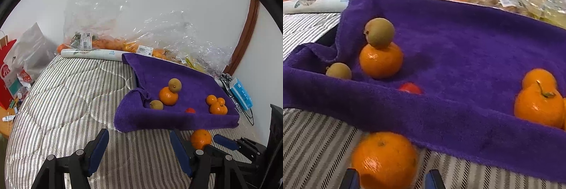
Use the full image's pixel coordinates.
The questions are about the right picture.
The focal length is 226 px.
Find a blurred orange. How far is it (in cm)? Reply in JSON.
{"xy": [383, 161], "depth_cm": 13.0}
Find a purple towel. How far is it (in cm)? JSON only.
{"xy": [461, 44], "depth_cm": 25.6}
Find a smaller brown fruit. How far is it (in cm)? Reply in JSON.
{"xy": [338, 70], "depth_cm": 20.5}
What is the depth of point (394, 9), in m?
0.30
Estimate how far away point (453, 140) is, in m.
0.15
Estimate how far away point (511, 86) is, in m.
0.20
